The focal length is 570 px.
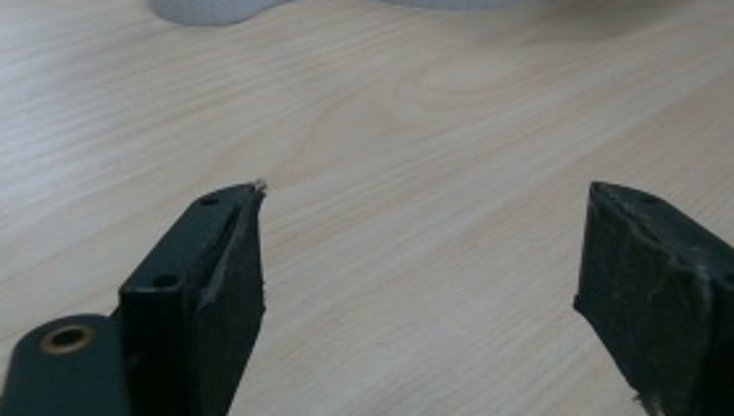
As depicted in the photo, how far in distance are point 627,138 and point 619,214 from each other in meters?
0.158

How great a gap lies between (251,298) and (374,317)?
77 mm

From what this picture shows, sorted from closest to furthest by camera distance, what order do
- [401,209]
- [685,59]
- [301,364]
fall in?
[301,364] → [401,209] → [685,59]

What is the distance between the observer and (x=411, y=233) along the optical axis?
0.608 feet

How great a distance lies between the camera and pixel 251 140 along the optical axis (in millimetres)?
211

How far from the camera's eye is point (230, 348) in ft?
0.267

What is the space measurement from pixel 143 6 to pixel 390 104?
136mm

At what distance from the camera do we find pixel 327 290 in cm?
16.8

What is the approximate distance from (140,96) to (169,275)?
0.175m

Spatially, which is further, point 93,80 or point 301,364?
point 93,80

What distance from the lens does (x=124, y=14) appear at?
268 mm

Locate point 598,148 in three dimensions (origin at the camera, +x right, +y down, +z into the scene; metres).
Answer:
(0.091, -0.023, 0.222)

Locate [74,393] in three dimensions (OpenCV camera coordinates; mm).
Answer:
(-30, 19, 59)

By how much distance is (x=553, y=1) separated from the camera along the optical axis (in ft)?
1.011

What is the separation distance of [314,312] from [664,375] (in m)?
0.103

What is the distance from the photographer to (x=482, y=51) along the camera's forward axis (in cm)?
26.7

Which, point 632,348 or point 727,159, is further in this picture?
point 727,159

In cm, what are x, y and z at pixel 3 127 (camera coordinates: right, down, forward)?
(-13.2, -2.9, 20.7)

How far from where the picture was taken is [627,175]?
0.212m

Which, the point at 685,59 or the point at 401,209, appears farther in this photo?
the point at 685,59

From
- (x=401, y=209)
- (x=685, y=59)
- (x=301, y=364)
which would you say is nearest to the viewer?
(x=301, y=364)

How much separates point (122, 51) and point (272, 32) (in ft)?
0.217

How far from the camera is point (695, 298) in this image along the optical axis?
0.070 m
